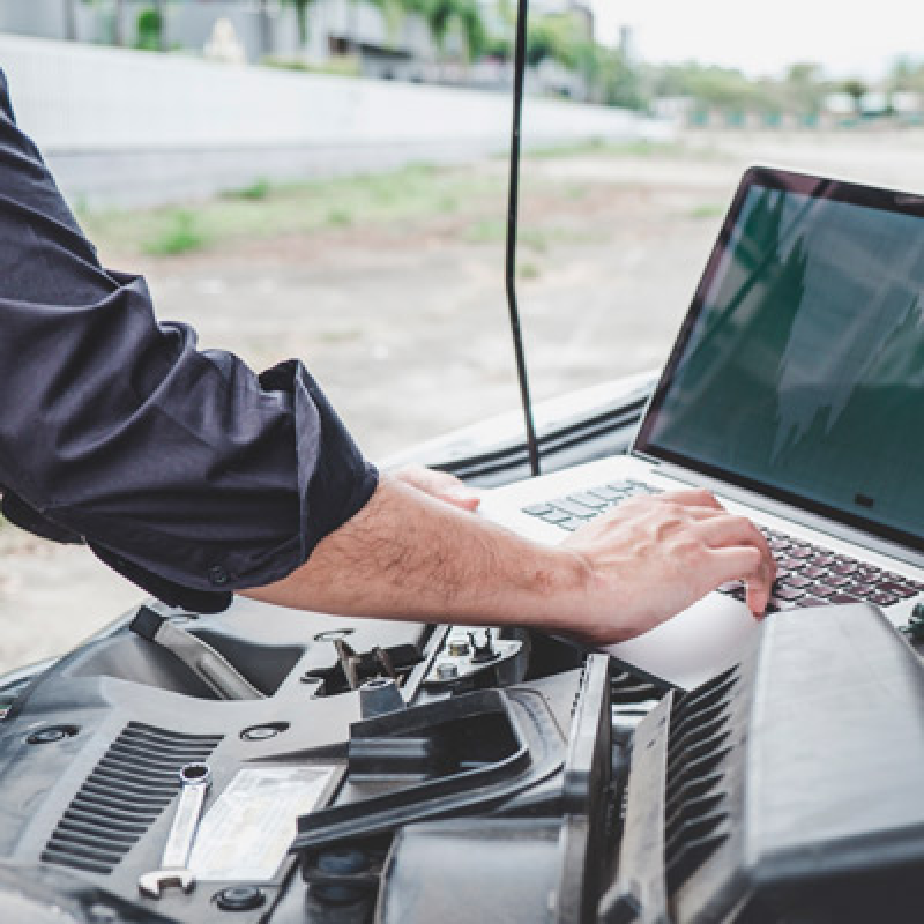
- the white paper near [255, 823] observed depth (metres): 1.002
